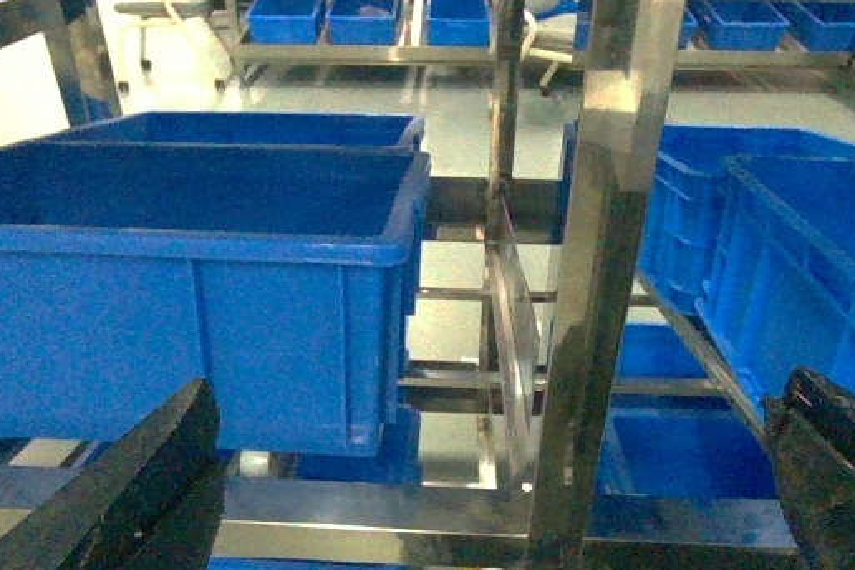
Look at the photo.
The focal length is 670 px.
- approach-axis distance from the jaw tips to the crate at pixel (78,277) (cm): 30.4
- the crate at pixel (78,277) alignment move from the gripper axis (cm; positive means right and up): [-24.9, -17.3]
